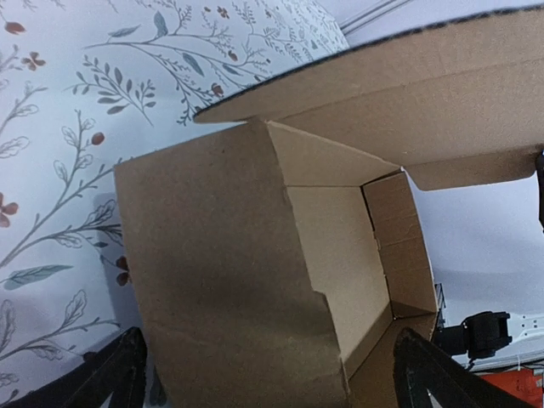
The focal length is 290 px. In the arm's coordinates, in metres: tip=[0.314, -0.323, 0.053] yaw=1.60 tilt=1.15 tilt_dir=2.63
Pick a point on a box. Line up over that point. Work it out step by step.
Box: at (280, 274)
Spot straight below the gripper: (270, 349)
Gap right in the picture ≈ -0.017 m, ignoring height (the point only appears right of the landing spot because of the viewpoint)
Gap up in the picture ≈ 0.023 m
Picture right, in the arm's axes = (cos(yaw), sin(yaw)) = (cos(1.60), sin(1.60)) = (-0.029, 1.000)
Picture up, in the arm's axes = (-sin(yaw), cos(yaw)) = (-1.000, -0.029)
Move = gap right × picture right + gap up × picture up = -0.017 × (-0.029, 1.000) + 0.023 × (-1.000, -0.029) = (-0.023, -0.018) m
New position = tip + move = (0.314, -0.323) + (-0.023, -0.018) = (0.291, -0.341) m
Distance to move = √((-0.023)² + (-0.018)²) = 0.029 m
Already lined up (within 0.02 m)? 0.029 ≥ 0.02, so no
